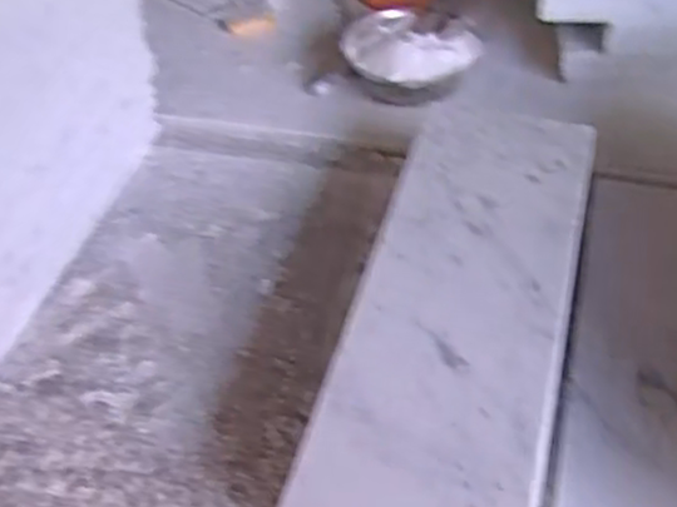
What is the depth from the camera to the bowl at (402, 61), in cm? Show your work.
Opposite edges: (338, 43), (481, 54)
Physical span parallel to the image plane ≈ 15.3 cm
Span in the image = √((481 - 338)² + (54 - 43)²) = 143 px
Focal length ≈ 900 px
Depth = focal length · physical span / span in the image = 900 · 15.3 / 143 = 96.3 cm
